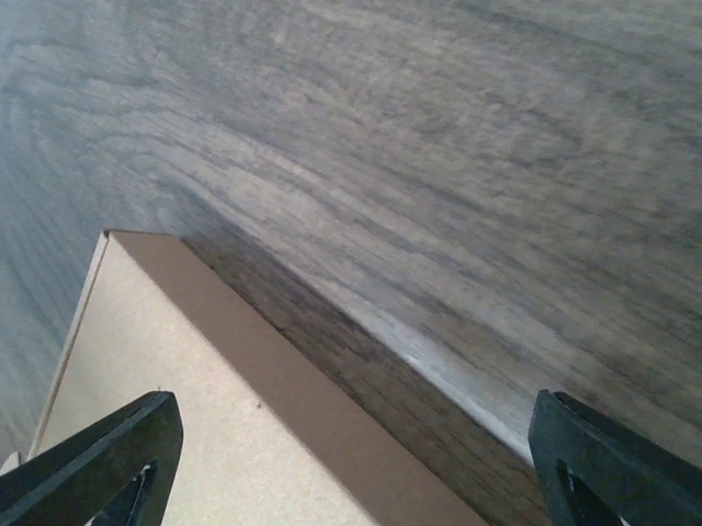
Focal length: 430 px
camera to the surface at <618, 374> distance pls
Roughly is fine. Roughly 99 mm
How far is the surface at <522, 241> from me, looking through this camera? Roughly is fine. Roughly 111 mm
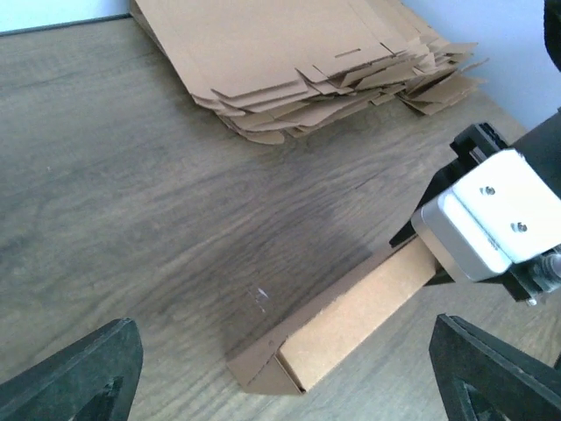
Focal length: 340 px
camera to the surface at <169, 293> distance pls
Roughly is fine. Roughly 315 mm
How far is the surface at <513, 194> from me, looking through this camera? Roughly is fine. Roughly 149 mm
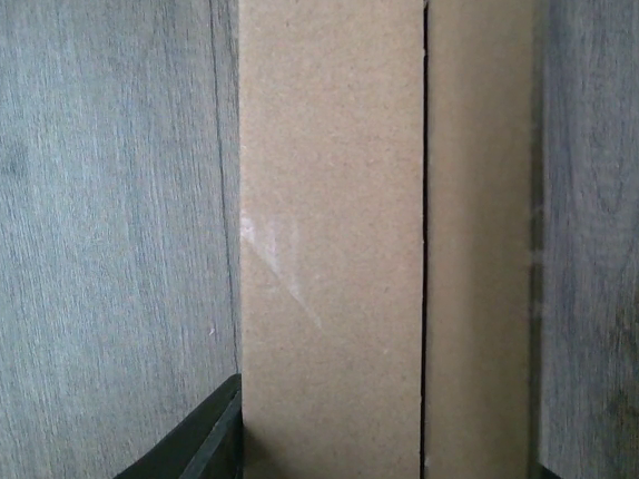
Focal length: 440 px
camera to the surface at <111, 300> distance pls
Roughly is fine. Roughly 204 mm
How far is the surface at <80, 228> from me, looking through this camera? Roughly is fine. Roughly 200 mm
